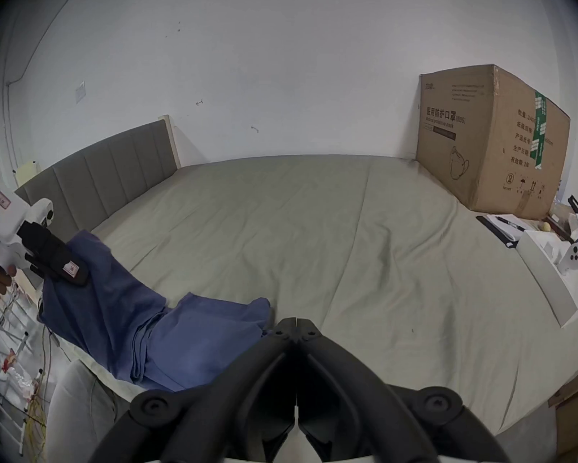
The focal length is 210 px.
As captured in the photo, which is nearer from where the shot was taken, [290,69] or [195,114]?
[290,69]

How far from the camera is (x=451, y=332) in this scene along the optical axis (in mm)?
225

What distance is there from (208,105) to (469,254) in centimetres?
137.3

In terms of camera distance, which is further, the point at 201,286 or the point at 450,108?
the point at 450,108

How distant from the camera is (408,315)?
267 mm

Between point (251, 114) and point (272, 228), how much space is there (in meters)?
0.855

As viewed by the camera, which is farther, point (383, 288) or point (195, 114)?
point (195, 114)

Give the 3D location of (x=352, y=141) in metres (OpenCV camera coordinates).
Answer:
(0.346, -0.492, 1.020)

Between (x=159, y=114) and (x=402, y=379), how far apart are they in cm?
166.9

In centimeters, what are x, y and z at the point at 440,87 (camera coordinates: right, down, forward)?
(65.1, -62.9, 57.8)

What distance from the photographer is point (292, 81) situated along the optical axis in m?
0.891

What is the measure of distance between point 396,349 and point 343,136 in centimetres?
105.0

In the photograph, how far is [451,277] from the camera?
0.311 meters

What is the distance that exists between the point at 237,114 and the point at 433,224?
110.3 cm

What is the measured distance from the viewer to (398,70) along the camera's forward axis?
0.743 metres

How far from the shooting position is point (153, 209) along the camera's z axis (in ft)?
2.269

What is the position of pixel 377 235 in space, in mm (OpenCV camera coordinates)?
(200, 8, 438)

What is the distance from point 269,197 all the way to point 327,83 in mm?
733

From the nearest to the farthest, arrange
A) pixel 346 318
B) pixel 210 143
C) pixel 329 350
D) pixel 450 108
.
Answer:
pixel 329 350 → pixel 346 318 → pixel 450 108 → pixel 210 143

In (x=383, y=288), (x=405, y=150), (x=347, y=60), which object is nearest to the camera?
(x=383, y=288)

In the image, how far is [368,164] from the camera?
2.887 feet

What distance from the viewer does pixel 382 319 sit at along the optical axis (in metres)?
0.270

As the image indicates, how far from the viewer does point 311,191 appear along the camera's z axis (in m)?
0.660
